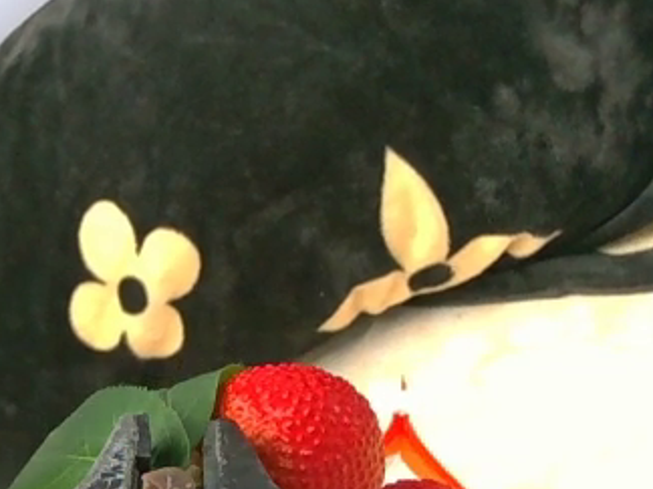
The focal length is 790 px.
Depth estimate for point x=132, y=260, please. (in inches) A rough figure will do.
19
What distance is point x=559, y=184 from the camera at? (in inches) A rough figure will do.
18
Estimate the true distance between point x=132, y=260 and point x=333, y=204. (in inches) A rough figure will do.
5
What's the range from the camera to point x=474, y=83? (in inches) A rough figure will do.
18
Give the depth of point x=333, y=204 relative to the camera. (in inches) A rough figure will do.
18
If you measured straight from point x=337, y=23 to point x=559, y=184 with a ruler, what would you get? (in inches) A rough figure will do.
6
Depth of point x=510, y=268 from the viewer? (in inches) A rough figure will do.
20
